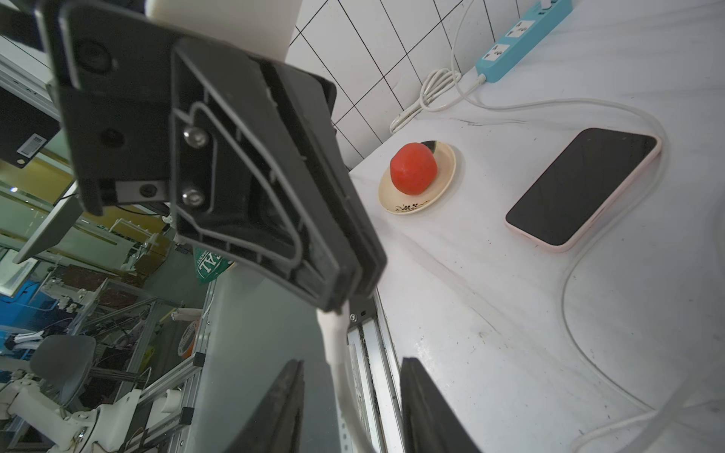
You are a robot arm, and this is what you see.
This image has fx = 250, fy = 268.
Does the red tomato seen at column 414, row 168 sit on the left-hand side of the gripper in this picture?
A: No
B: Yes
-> A
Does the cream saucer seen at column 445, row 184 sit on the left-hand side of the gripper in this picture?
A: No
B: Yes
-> A
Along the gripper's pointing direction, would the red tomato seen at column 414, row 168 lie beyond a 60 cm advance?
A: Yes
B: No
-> B
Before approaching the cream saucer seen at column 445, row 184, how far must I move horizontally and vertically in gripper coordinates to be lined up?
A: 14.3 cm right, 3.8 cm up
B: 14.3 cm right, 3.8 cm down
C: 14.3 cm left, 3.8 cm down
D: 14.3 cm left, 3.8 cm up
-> B
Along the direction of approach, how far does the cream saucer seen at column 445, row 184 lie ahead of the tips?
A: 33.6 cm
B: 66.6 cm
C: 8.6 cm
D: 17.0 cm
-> A
